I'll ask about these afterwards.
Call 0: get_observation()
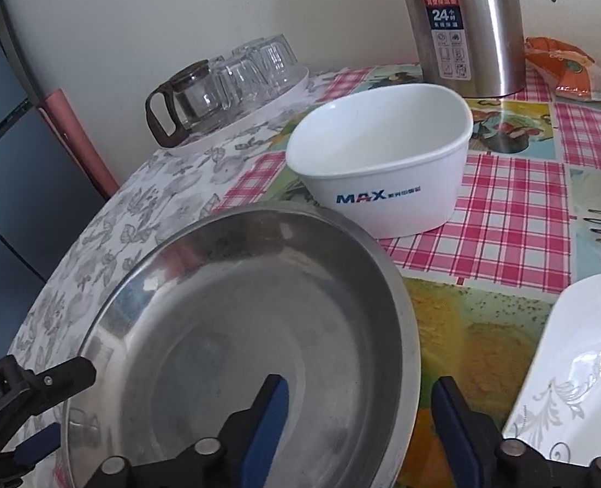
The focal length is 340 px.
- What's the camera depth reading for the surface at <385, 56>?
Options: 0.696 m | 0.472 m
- 0.472 m
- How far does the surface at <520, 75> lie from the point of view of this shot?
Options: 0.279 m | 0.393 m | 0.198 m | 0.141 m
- 0.279 m
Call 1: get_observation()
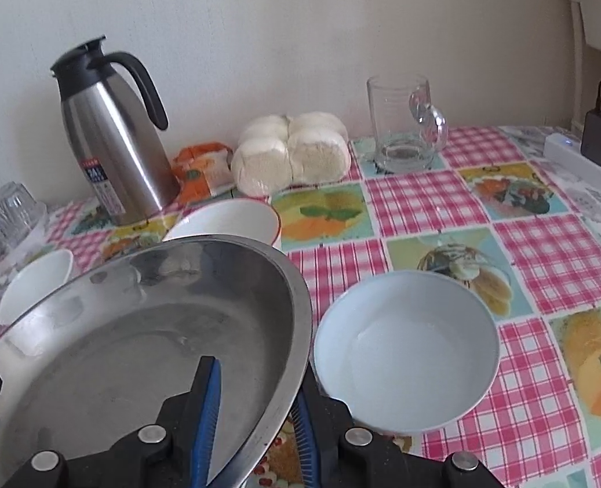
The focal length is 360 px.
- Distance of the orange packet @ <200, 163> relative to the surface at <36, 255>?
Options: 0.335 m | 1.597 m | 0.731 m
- 0.335 m
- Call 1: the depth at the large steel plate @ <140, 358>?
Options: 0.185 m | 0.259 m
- 0.185 m
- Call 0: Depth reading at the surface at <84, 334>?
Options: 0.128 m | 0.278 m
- 0.278 m
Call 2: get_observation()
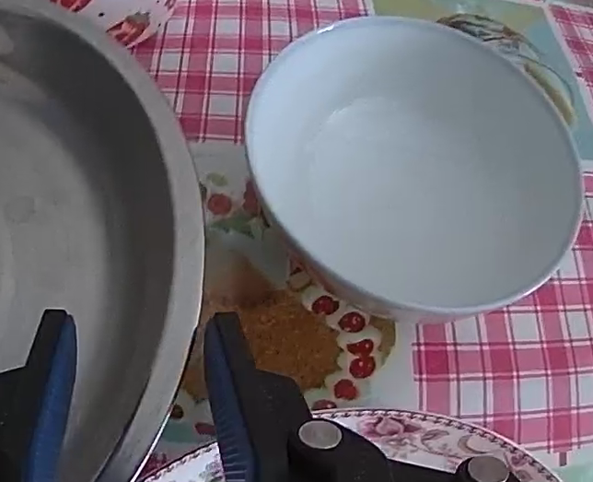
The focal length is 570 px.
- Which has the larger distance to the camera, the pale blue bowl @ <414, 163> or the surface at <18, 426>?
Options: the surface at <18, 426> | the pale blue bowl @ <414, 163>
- the pale blue bowl @ <414, 163>
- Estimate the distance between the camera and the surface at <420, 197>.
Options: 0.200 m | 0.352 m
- 0.200 m
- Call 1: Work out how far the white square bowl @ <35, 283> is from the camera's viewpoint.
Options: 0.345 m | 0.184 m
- 0.345 m
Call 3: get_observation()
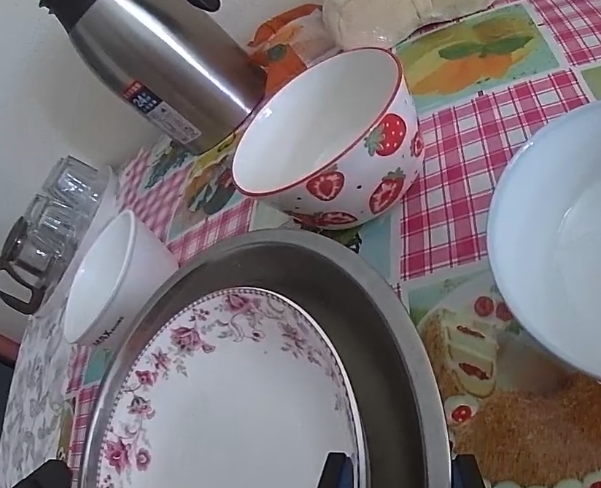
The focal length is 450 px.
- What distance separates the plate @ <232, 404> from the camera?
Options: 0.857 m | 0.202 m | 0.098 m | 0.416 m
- 0.202 m
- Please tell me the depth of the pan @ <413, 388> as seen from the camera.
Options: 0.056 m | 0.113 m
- 0.113 m
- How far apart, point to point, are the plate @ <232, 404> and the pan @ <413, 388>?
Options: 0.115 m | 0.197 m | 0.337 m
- 0.115 m
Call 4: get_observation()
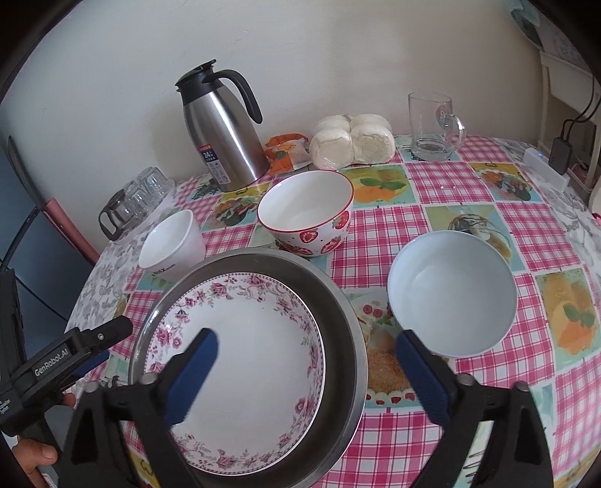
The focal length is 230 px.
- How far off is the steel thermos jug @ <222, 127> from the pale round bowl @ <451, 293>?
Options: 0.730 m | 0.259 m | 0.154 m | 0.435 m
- 0.435 m
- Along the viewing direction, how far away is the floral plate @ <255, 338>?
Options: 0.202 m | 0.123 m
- 0.202 m
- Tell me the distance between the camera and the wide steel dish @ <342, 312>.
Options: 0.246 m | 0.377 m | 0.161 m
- 0.161 m
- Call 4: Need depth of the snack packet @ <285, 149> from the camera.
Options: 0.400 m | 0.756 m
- 0.400 m
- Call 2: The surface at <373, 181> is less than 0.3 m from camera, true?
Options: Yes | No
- Yes
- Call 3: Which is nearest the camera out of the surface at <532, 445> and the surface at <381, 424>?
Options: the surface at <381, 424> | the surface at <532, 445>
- the surface at <381, 424>
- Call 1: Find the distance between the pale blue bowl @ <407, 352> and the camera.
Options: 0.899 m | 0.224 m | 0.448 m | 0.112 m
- 0.224 m
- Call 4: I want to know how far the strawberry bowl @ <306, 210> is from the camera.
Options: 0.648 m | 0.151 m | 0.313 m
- 0.313 m
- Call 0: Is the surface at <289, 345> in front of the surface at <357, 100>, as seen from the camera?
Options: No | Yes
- Yes
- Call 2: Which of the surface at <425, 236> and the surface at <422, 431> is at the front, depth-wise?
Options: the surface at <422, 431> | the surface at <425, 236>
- the surface at <422, 431>
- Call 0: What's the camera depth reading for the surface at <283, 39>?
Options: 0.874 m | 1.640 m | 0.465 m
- 0.465 m
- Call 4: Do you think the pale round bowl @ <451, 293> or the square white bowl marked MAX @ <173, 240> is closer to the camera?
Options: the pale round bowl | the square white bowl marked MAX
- the pale round bowl
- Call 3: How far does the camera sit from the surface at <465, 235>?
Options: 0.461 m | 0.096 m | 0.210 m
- 0.210 m
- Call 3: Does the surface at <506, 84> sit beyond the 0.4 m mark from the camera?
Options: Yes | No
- No
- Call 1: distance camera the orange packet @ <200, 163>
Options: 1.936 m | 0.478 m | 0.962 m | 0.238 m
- 0.478 m
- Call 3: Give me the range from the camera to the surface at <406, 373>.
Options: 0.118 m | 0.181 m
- 0.118 m
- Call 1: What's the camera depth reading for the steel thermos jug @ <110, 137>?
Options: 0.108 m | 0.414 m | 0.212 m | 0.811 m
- 0.414 m
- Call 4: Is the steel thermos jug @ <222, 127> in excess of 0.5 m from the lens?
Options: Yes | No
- No
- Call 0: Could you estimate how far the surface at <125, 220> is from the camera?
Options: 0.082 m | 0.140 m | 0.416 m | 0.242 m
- 0.416 m
